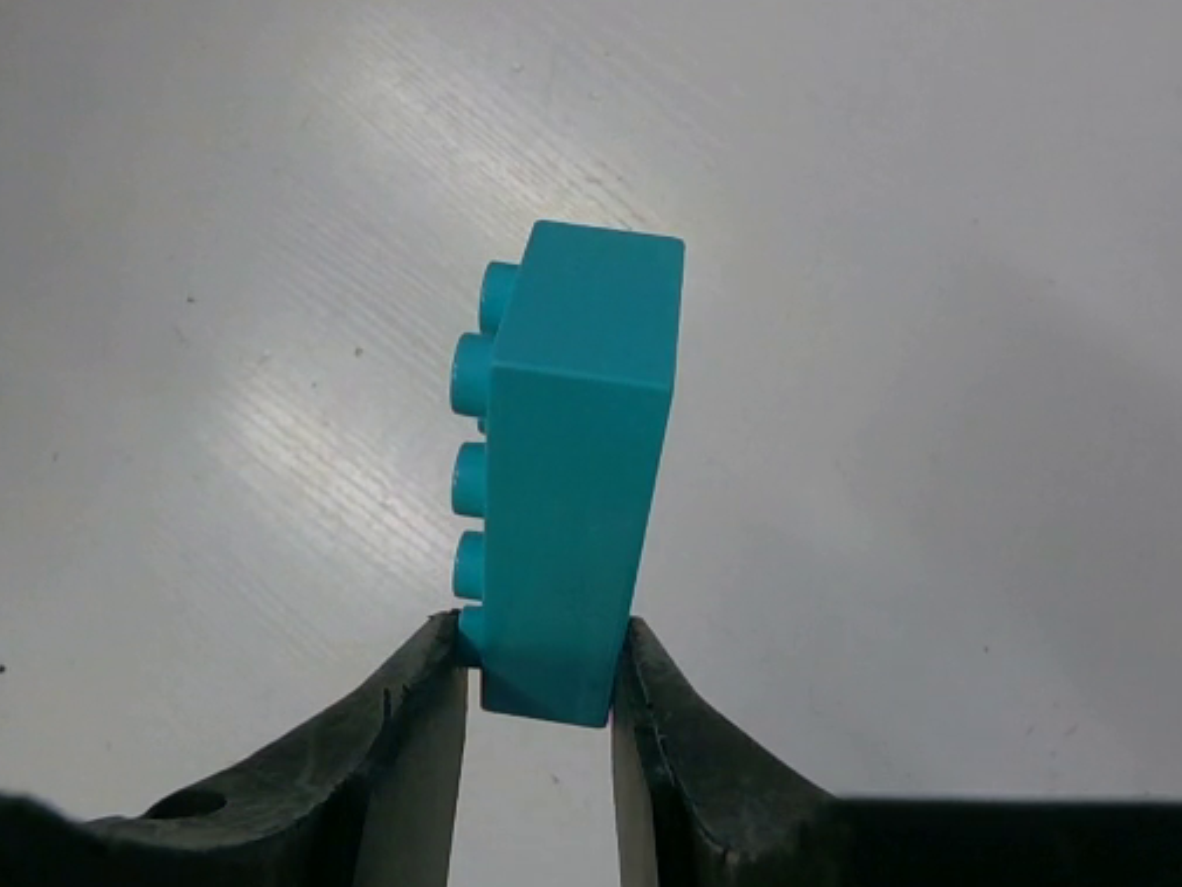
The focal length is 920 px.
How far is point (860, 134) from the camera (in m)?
0.32
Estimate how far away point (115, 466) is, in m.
0.38
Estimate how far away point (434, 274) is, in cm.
35.1
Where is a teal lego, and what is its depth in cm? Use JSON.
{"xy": [565, 375], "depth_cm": 9.3}
